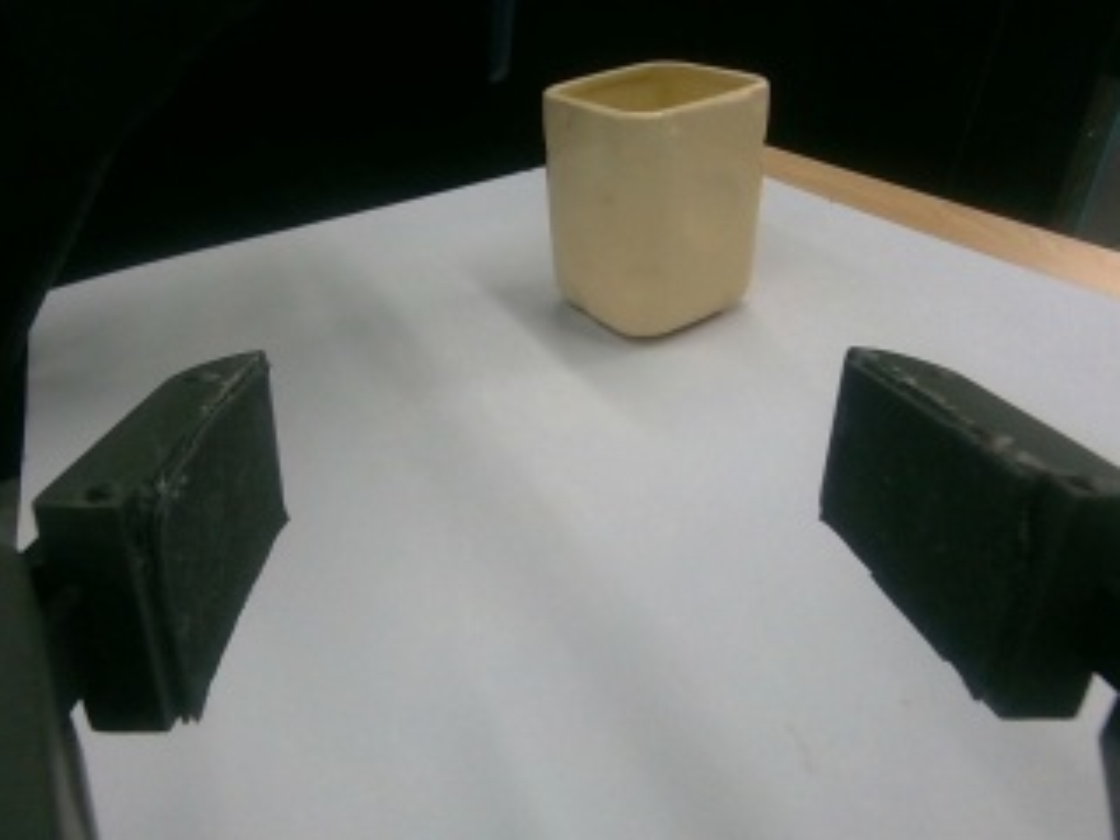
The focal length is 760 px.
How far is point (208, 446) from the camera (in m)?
0.085
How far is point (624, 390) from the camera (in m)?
0.349
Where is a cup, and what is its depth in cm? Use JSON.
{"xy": [659, 194], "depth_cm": 32.8}
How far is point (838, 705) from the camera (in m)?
0.210
